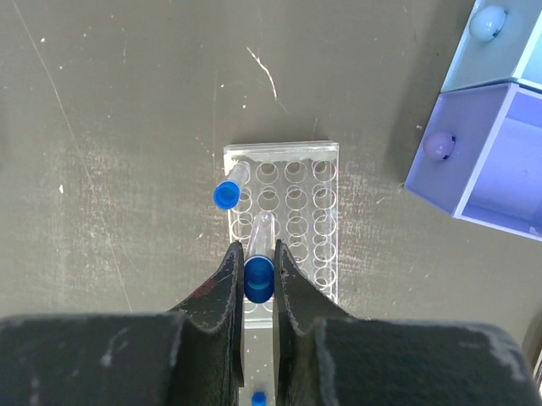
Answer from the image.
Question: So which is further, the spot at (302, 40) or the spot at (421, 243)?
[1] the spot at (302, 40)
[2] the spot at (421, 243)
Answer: 2

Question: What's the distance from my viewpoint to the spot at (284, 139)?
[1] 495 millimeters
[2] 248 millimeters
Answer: 2

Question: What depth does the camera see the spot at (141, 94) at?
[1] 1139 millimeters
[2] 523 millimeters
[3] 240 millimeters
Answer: 3

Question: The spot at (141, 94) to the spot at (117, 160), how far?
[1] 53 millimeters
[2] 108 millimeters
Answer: 1

